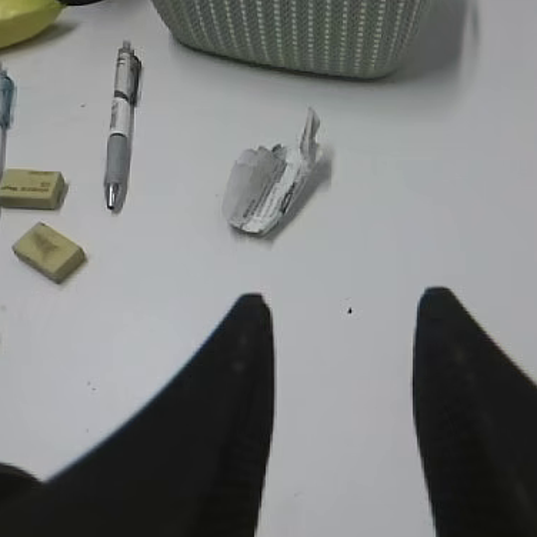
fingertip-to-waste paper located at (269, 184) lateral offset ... left by 4.1 cm
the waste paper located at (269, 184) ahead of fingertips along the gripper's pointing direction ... 27.5 cm
